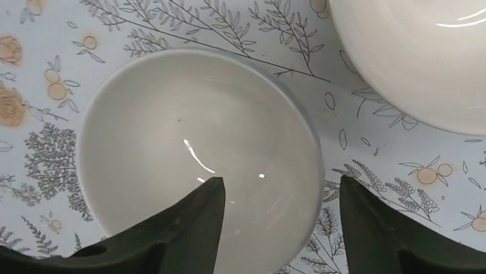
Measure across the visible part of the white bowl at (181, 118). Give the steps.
True size ≈ 11.4 cm
Opposite edges: (89, 105), (316, 218)
Size in the image = sqrt((316 - 89)^2 + (218 - 105)^2) = 254 px
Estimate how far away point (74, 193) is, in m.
0.253
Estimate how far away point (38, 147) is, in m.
0.245
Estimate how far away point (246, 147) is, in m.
0.225
